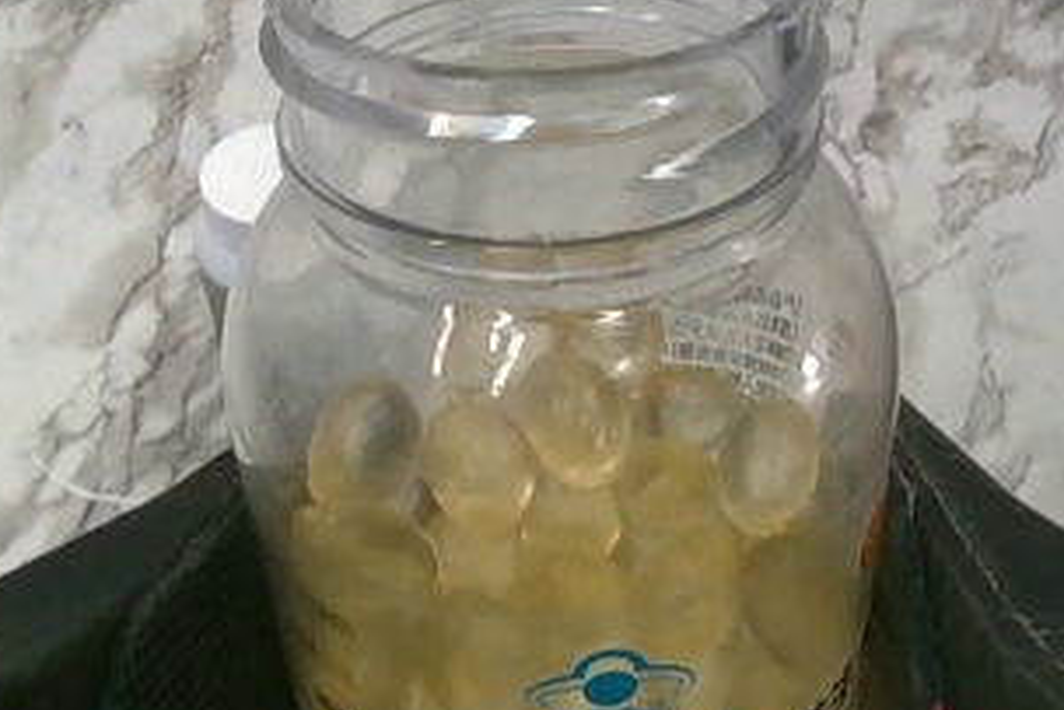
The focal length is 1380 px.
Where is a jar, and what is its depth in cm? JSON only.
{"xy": [558, 368], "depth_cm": 9.2}
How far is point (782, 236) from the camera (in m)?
0.096
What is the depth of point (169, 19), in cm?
54.7
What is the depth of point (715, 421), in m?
0.095
